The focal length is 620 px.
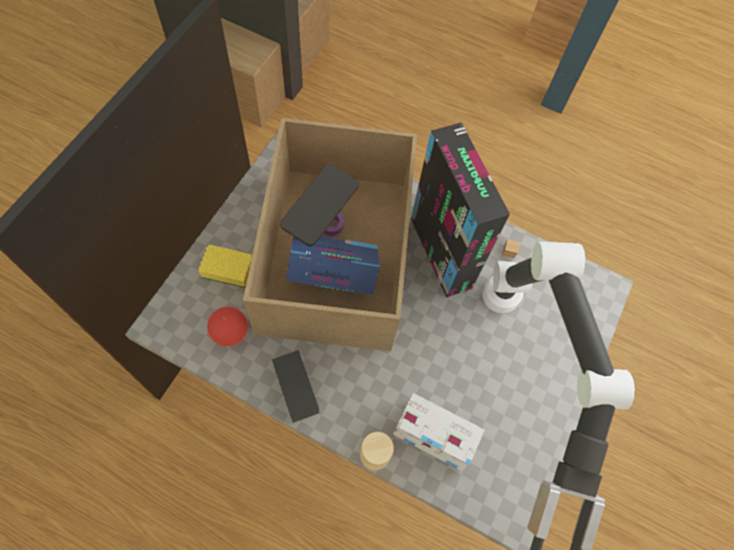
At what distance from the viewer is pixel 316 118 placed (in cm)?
234.8

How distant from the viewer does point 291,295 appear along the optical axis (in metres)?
1.215

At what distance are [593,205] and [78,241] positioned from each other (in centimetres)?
174.7

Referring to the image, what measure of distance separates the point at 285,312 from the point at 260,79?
131.4cm

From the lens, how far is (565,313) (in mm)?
896

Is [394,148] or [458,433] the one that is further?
[394,148]

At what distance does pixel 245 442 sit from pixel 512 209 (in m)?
1.201

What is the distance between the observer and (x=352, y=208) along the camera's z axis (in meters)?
1.305

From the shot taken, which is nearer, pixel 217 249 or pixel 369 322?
pixel 369 322

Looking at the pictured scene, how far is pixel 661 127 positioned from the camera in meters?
2.414

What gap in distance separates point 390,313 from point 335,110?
4.474 feet

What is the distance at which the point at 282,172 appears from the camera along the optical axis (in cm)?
123.0

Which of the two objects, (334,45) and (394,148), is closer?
(394,148)

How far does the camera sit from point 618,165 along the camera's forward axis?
2.328 meters

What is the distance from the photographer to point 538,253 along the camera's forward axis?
910 millimetres

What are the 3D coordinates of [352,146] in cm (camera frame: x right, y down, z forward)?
(-2.8, -25.4, 123.2)

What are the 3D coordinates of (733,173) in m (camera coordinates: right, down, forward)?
(1.374, -0.380, 2.339)

